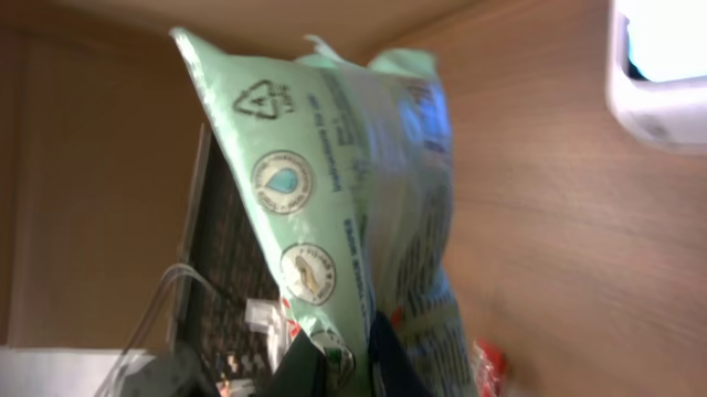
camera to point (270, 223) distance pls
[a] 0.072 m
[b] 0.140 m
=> [a] 0.072 m
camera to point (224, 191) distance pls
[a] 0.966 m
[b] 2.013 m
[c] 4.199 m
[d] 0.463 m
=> [d] 0.463 m
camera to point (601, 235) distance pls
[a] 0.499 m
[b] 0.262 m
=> [b] 0.262 m
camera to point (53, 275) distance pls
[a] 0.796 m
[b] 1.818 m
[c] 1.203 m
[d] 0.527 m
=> [a] 0.796 m
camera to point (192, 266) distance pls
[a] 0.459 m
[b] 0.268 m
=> [a] 0.459 m
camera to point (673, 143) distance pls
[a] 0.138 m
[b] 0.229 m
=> [b] 0.229 m
